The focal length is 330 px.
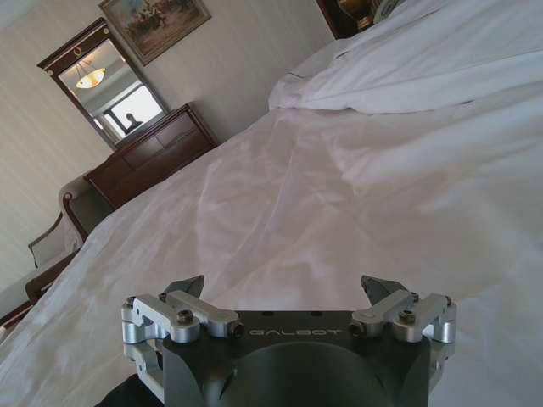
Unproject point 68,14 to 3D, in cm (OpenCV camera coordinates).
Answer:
(-182.6, -174.5, 301.0)

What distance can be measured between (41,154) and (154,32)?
168.5 centimetres

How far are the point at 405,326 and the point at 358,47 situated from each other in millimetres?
766

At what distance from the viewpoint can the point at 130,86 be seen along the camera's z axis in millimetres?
3241

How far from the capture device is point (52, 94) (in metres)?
3.198

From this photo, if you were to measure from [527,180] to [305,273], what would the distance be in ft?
0.689

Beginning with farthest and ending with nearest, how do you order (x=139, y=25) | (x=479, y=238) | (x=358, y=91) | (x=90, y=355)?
(x=139, y=25)
(x=358, y=91)
(x=90, y=355)
(x=479, y=238)

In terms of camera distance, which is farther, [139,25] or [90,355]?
[139,25]

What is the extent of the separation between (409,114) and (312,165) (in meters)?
0.188

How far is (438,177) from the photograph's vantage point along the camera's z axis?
1.165ft

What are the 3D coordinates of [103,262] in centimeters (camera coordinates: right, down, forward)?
(-45.0, 15.6, 90.2)

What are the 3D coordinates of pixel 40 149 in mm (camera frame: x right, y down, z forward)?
(-2315, -568, 3345)

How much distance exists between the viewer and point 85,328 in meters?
0.594

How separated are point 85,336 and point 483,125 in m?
0.662

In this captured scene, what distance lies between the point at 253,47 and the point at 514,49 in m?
3.283

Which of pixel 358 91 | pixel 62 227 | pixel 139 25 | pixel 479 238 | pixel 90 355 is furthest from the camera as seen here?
pixel 62 227

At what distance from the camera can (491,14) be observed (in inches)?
15.86

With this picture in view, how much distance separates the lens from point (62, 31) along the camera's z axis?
3044 mm

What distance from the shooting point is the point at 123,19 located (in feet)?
10.078

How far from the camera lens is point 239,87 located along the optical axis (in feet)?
11.174

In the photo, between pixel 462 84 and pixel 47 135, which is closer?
pixel 462 84

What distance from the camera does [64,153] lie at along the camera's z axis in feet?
11.113

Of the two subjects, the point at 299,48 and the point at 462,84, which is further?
the point at 299,48
